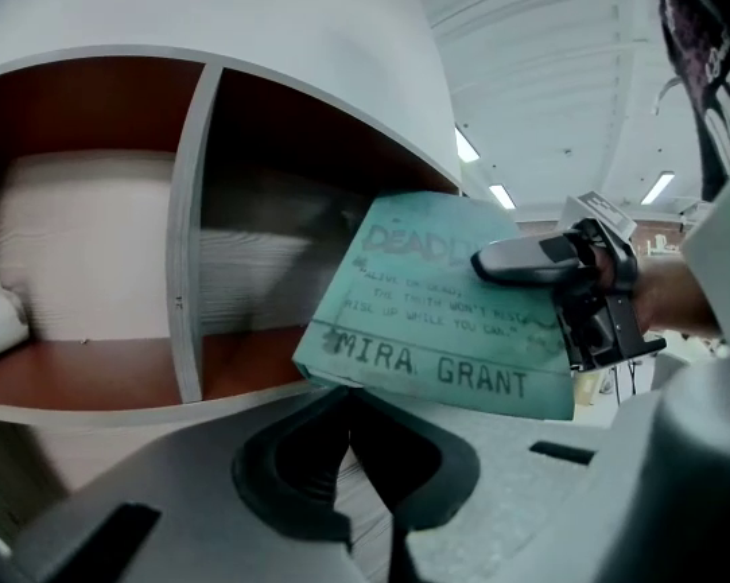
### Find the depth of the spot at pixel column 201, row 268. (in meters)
0.176 meters.

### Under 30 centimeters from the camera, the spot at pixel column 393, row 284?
Yes.

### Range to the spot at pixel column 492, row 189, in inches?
108.4 inches.

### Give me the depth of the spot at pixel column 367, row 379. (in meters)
0.103 meters.

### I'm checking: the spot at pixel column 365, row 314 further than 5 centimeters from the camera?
Yes.

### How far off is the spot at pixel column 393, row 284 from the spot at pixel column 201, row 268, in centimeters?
19.8 centimeters.

